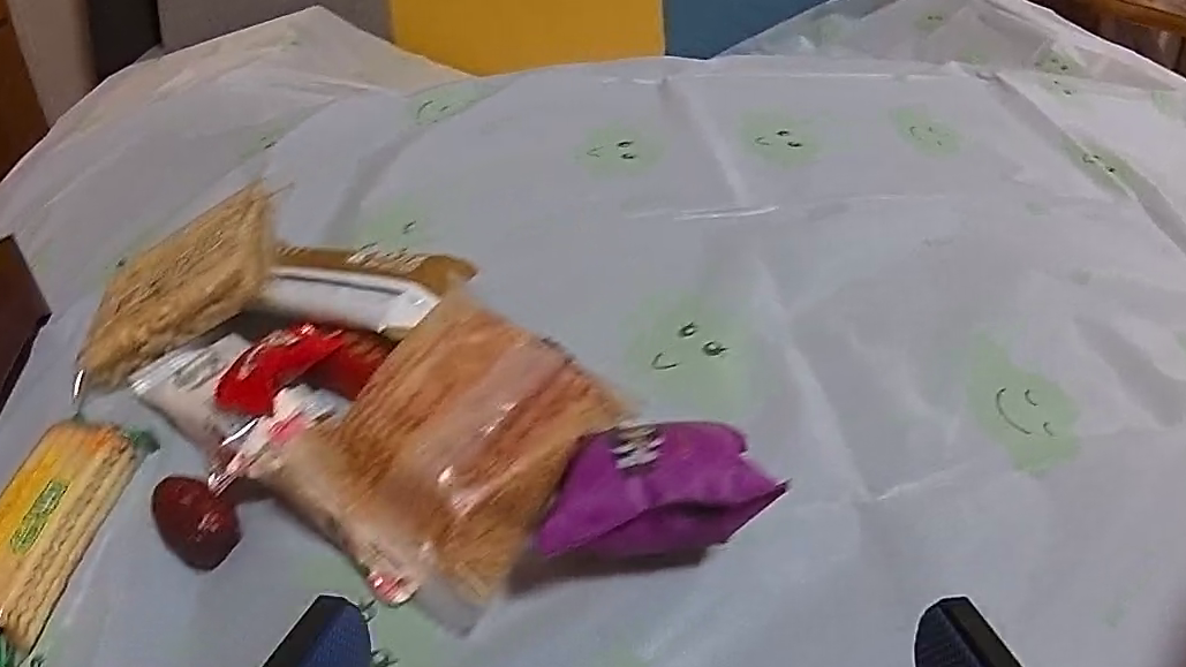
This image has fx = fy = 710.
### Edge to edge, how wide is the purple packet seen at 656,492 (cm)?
Looks like 3.2 centimetres.

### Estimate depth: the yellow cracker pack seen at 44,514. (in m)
It's roughly 0.176 metres from the lens.

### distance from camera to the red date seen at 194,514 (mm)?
I'd estimate 184 millimetres.

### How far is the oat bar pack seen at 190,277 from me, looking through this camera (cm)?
That's 24.0 centimetres.

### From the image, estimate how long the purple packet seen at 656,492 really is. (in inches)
around 2.1 inches

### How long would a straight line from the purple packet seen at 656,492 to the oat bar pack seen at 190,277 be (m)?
Around 0.213 metres, point to point.

